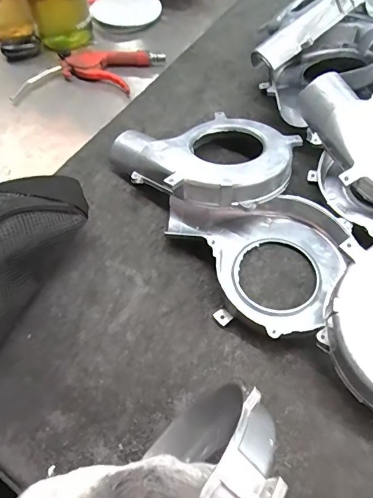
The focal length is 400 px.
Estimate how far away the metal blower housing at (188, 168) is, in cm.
46.6
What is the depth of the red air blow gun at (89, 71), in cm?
60.5
